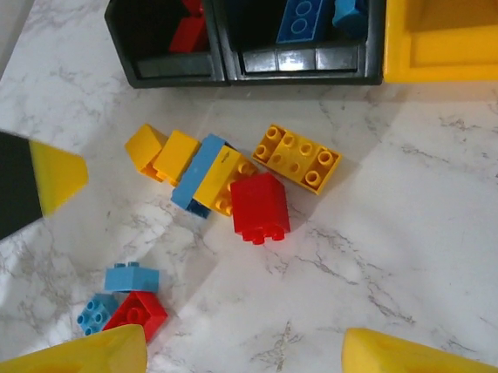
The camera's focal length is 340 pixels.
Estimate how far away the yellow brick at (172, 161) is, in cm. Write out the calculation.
True span ≈ 4.3 cm
Edge pixels: (163, 179), (188, 135)
Apparent span = √((188 - 163)² + (179 - 135)²) = 51 px
Depth = focal length × true span / apparent span = 340 × 4.3 / 51 = 28.7 cm
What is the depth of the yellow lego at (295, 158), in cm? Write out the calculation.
True span ≈ 3.1 cm
Edge pixels: (286, 176), (306, 139)
Apparent span = √((306 - 286)² + (176 - 139)²) = 42 px
Depth = focal length × true span / apparent span = 340 × 3.1 / 42 = 25.1 cm
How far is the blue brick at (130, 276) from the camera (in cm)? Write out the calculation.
True span ≈ 4.4 cm
Edge pixels: (106, 276), (159, 277)
Apparent span = √((159 - 106)² + (277 - 276)²) = 53 px
Depth = focal length × true span / apparent span = 340 × 4.4 / 53 = 28.2 cm
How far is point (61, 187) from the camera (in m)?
0.160
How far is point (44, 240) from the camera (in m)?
0.393
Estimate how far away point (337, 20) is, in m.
0.248
